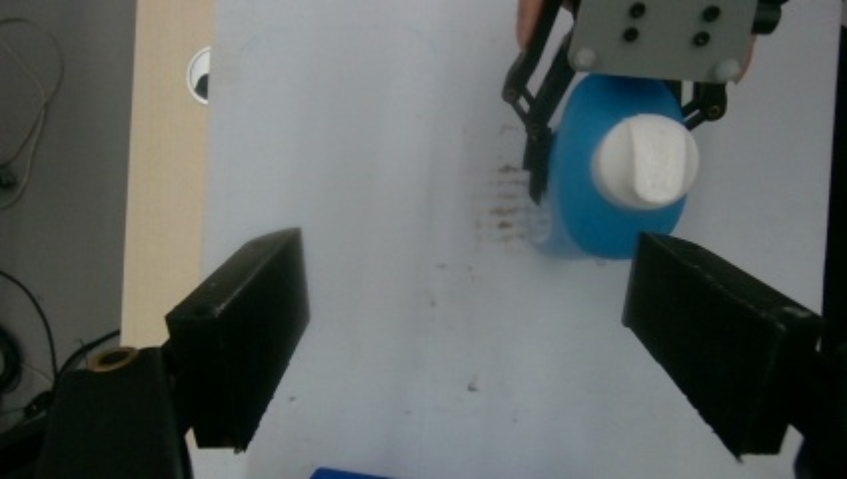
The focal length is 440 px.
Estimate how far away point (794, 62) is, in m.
0.326
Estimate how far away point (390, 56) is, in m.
0.364
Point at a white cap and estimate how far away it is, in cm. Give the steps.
Pixel: (646, 162)
Edge pixels: (645, 114), (645, 208)
Apparent size = 208 - 114 = 94 px
Physical size ~ 3.3 cm
Distance from the camera = focal length * physical size / apparent size = 440 * 3.3 / 94 = 15.4 cm
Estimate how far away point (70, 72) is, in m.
1.186
